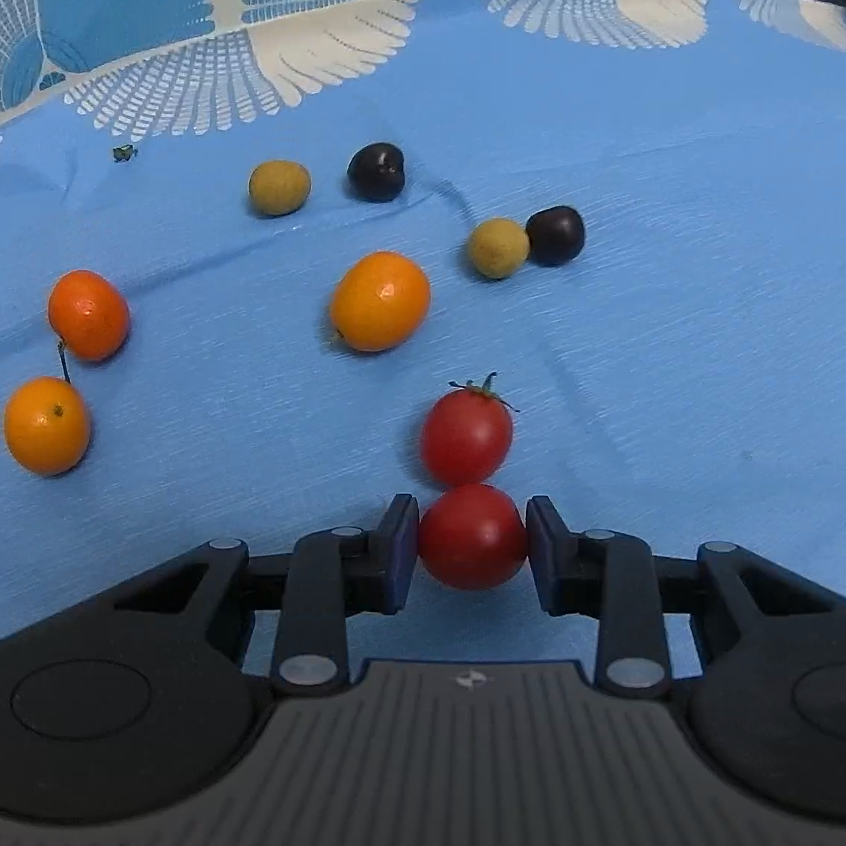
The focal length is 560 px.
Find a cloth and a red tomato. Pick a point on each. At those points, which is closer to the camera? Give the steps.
Cloth: at (117, 24), depth: about 28.0 cm
Red tomato: at (472, 555), depth: about 13.4 cm
Compare the depths: 13.4 < 28.0
Closer: red tomato
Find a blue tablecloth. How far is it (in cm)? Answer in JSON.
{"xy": [715, 360], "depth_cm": 22.2}
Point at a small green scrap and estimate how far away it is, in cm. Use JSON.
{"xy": [124, 152], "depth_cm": 26.2}
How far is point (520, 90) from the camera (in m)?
0.31
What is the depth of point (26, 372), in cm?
19.2
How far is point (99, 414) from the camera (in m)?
0.19
